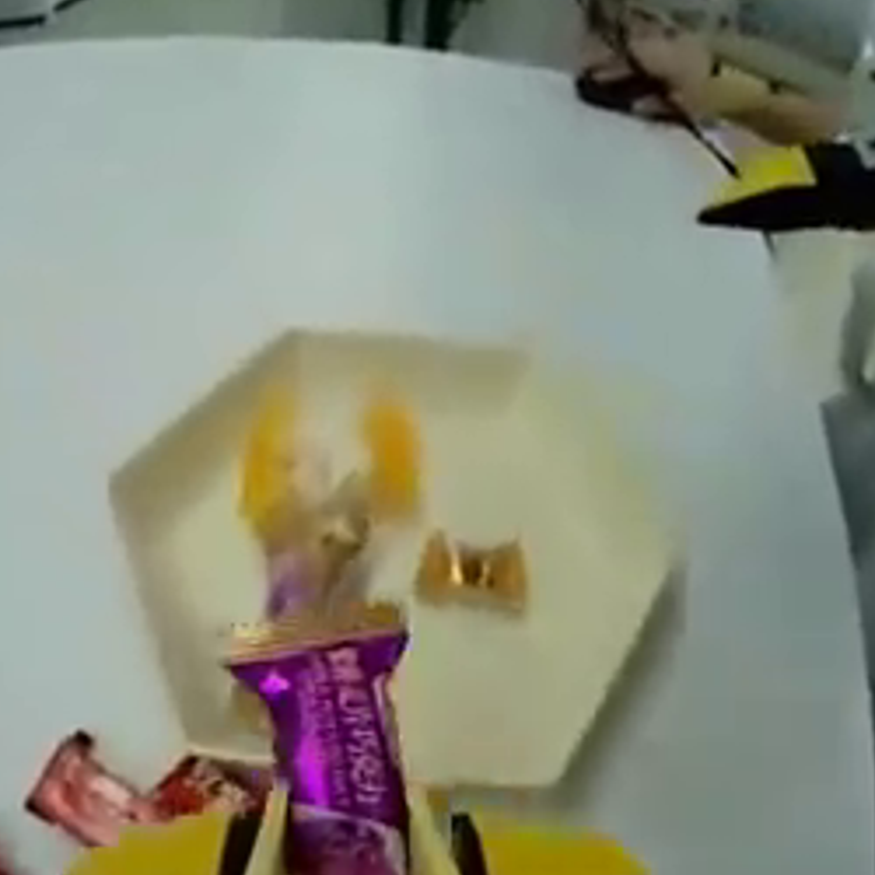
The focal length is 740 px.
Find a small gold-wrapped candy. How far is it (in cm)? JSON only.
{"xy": [453, 572], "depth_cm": 27.6}
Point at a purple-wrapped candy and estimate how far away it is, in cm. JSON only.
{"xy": [323, 670], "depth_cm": 14.7}
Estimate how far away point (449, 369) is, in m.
0.334
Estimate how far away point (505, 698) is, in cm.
25.8
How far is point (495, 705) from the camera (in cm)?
25.7
